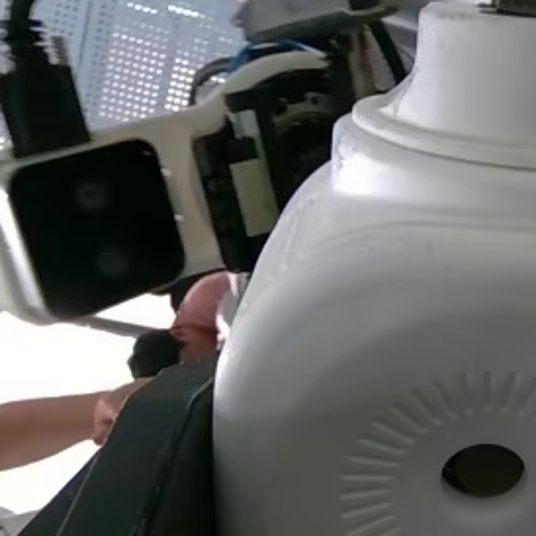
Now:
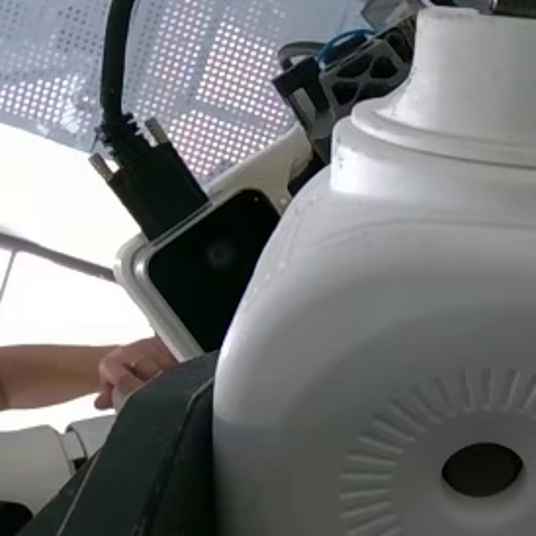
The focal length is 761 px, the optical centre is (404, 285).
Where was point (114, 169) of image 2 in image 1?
moved
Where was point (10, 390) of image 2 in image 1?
out of view
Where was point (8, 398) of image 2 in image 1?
out of view
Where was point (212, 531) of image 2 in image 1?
on the gripper
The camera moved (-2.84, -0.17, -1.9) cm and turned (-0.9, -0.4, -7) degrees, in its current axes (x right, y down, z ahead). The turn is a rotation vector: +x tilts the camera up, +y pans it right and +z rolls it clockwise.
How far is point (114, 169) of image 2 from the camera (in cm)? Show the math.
Same point in image 1: it moved, so can't triangulate
Depth by eye ~ 20.9 cm
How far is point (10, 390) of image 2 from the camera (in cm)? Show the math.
Same point in image 1: out of view, so can't triangulate
Depth by eye ~ 86.1 cm
